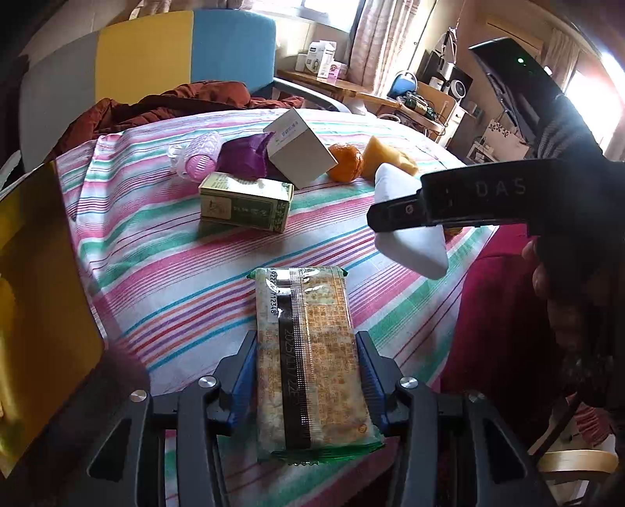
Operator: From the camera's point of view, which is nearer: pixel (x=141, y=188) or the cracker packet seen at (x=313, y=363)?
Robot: The cracker packet seen at (x=313, y=363)
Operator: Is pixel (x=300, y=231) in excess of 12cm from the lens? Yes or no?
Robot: Yes
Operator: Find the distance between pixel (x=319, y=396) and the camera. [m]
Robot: 0.095m
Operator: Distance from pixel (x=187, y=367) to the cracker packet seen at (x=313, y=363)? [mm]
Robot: 68mm
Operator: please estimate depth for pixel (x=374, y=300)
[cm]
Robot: 16.8cm
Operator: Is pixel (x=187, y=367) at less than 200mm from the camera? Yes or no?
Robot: Yes
